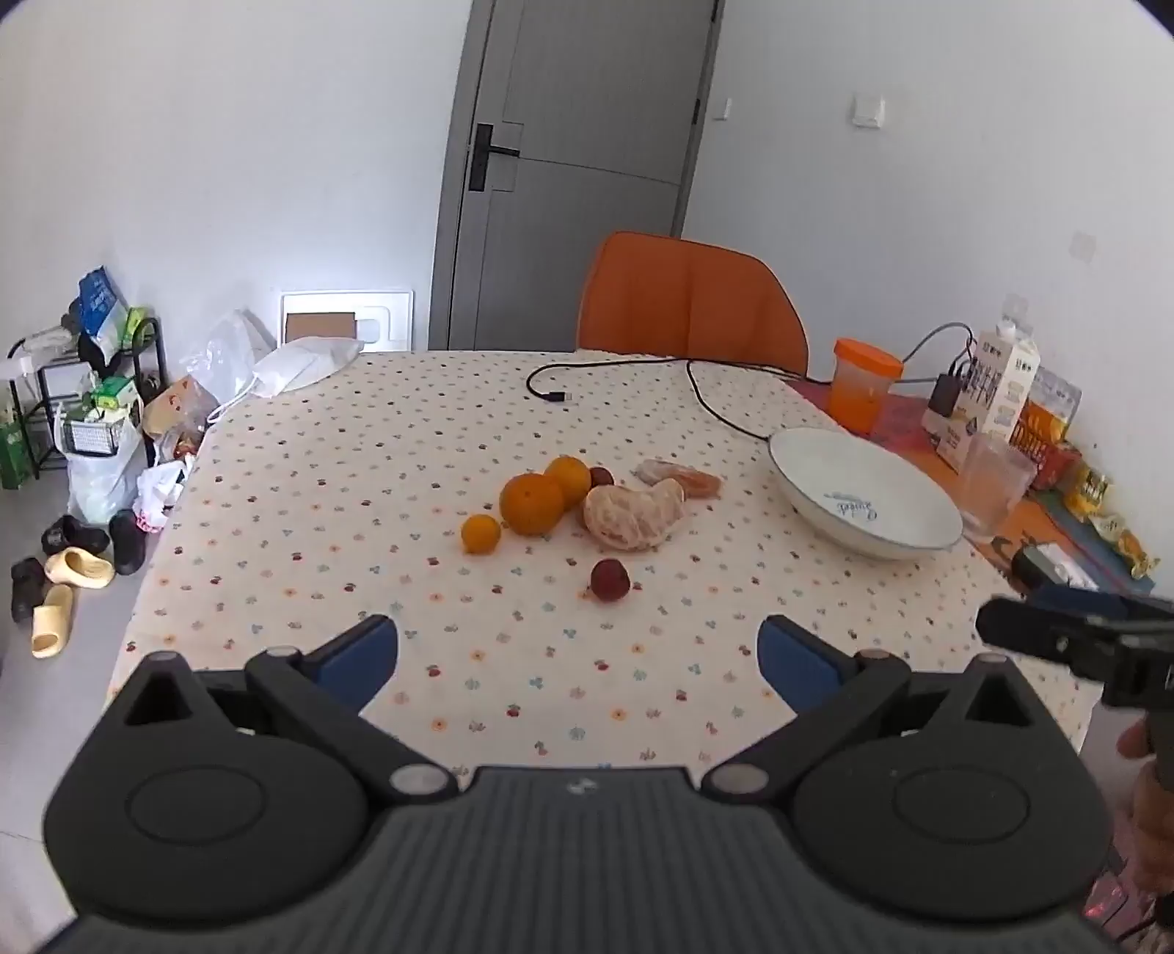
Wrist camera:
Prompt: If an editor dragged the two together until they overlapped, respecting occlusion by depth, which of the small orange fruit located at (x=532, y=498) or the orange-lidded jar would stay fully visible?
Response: The small orange fruit

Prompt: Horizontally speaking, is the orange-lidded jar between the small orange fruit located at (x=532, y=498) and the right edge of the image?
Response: Yes

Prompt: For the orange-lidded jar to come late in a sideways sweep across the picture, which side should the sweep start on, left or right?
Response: Left

